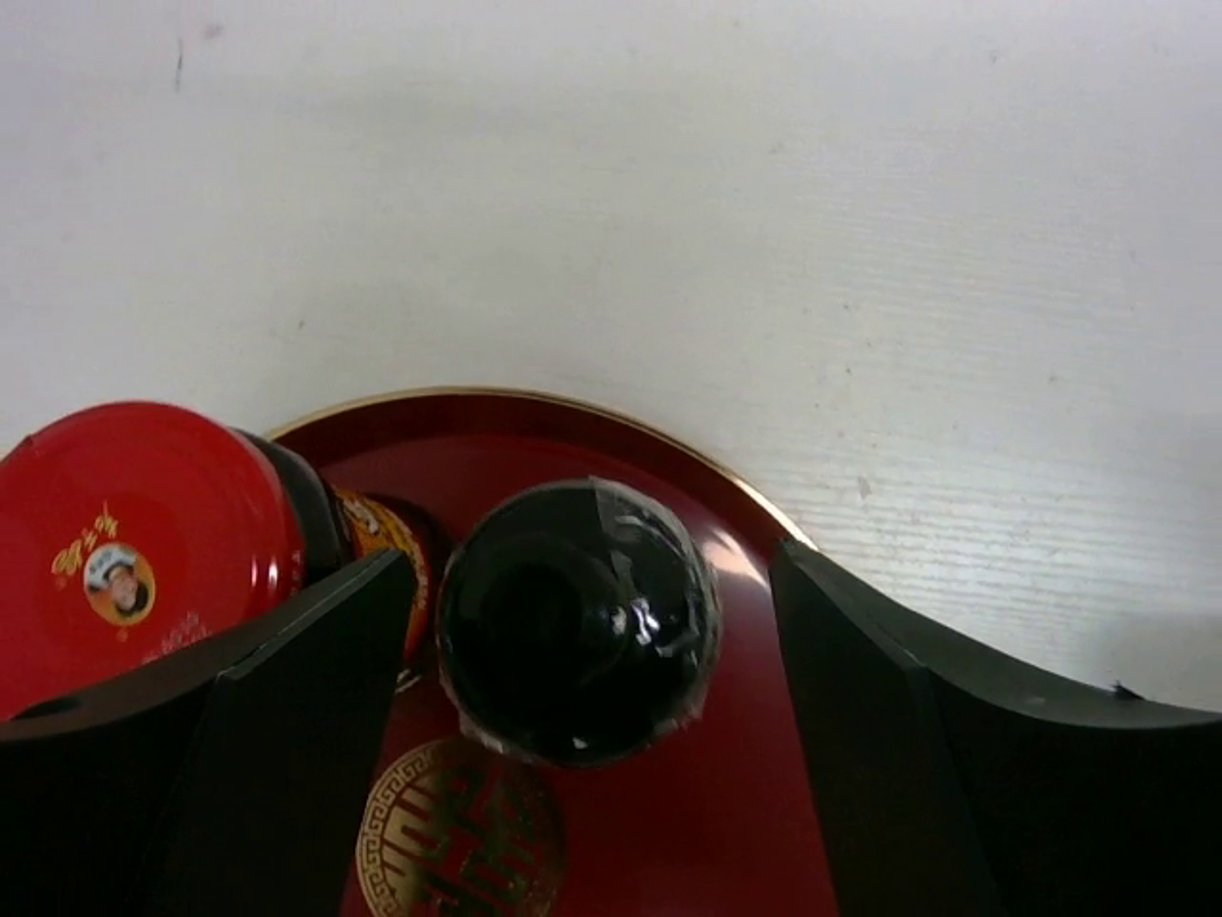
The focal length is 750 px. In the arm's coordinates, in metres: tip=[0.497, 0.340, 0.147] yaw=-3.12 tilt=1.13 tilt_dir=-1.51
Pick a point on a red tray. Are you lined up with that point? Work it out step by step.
Red tray: pixel (701, 826)
Spot straight below the gripper: (589, 562)
Offset right in the picture: about 0.021 m
Offset up in the picture: about -0.071 m
Picture right, in the arm's axes = (cos(yaw), sin(yaw)) = (cos(-3.12), sin(-3.12)) = (-1.000, -0.022)
Picture up, in the arm's axes = (-sin(yaw), cos(yaw)) = (0.022, -1.000)
Move = offset right * picture right + offset up * picture up = 0.021 * (-1.000, -0.022) + (-0.071) * (0.022, -1.000) = (-0.023, 0.071) m
Goal = tip + move = (0.497, 0.340) + (-0.023, 0.071) = (0.474, 0.411) m
Distance to move = sqrt((-0.023)^2 + 0.071^2) = 0.075 m
Lined up (within 0.02 m)? 0.075 >= 0.02, so no
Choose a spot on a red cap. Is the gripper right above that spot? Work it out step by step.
Red cap: pixel (149, 533)
Spot straight below the gripper: (589, 562)
Offset right in the picture: about -0.076 m
Offset up in the picture: about 0.004 m
Picture right, in the arm's axes = (cos(yaw), sin(yaw)) = (cos(-3.12), sin(-3.12)) = (-1.000, -0.022)
Picture up, in the arm's axes = (-sin(yaw), cos(yaw)) = (0.022, -1.000)
Move = offset right * picture right + offset up * picture up = -0.076 * (-1.000, -0.022) + 0.004 * (0.022, -1.000) = (0.076, -0.002) m
Goal = tip + move = (0.497, 0.340) + (0.076, -0.002) = (0.573, 0.338) m
Distance to move = sqrt(0.076^2 + (-0.002)^2) = 0.076 m
Lined up (within 0.02 m)? 0.076 >= 0.02, so no
